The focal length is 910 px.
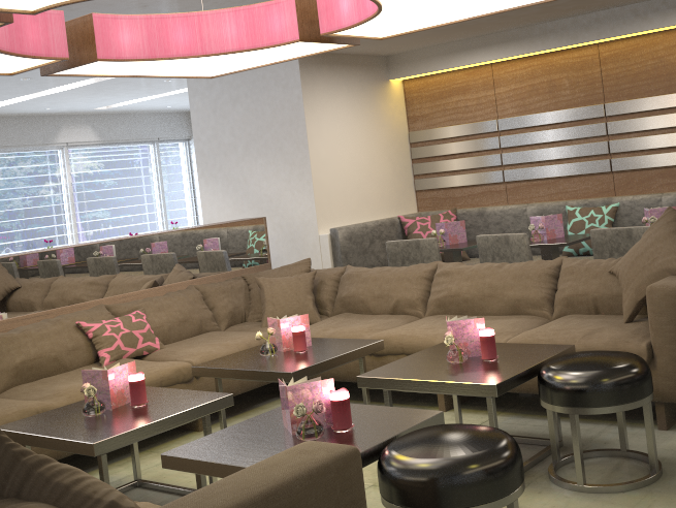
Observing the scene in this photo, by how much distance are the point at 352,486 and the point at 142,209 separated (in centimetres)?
1214

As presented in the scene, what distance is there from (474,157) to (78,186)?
737 cm

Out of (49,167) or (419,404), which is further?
(49,167)

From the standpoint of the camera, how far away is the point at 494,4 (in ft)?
12.9

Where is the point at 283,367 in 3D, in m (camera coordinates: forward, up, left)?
(4.15, -0.50, 0.24)

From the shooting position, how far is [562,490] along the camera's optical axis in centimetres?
337

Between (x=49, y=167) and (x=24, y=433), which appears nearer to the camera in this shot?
(x=24, y=433)

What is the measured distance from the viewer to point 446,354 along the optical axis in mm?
3969

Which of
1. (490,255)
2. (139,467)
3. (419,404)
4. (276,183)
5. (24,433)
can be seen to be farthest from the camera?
(276,183)

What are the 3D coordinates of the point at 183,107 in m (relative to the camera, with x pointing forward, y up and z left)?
(13.49, 2.17, 2.29)

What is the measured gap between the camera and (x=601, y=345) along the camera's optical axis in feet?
13.1

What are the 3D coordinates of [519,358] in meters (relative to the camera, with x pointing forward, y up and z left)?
(3.71, -0.42, -0.74)

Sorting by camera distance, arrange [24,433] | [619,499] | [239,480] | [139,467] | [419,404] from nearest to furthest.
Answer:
1. [239,480]
2. [619,499]
3. [24,433]
4. [139,467]
5. [419,404]

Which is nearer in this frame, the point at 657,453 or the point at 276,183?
the point at 657,453

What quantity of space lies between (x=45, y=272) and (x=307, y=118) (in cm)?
240

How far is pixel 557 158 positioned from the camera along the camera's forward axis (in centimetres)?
682

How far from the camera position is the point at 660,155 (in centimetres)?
632

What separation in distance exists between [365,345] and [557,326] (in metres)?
0.91

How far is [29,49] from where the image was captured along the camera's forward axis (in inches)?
156

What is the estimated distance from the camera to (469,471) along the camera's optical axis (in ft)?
8.23

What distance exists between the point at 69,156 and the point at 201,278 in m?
7.64

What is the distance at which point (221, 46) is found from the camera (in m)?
4.49

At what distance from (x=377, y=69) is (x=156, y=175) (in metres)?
7.14
